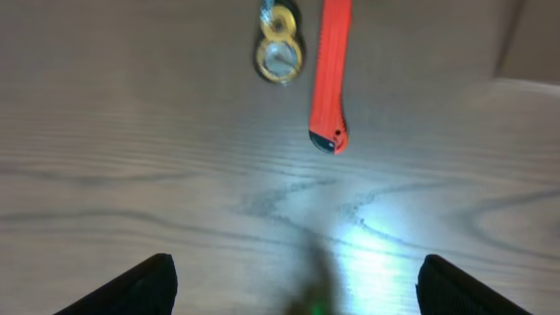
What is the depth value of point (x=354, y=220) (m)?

I'd say 0.322 m.

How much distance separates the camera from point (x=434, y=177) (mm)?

Somewhere near 296 mm.

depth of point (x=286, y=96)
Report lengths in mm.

About 300 mm.

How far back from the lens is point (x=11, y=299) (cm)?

About 43.9 cm from the camera.

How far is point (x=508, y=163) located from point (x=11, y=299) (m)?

approx 0.625 m

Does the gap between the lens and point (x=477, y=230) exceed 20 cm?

yes

